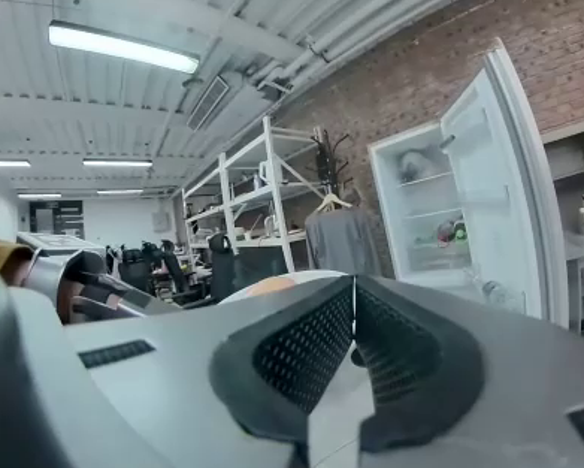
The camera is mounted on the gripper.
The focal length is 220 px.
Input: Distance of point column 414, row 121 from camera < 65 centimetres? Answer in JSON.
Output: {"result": false}
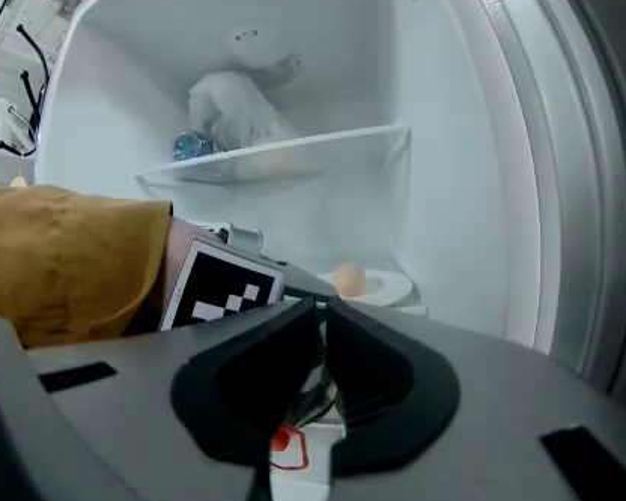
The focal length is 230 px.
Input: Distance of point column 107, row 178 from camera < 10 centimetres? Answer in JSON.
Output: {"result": false}
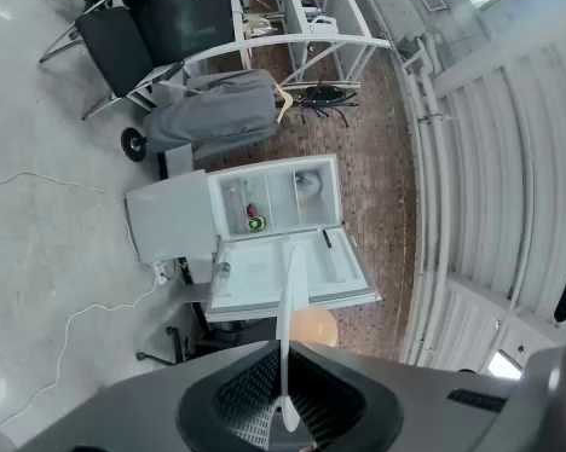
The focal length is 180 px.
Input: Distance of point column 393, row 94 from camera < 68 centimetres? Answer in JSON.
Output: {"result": false}
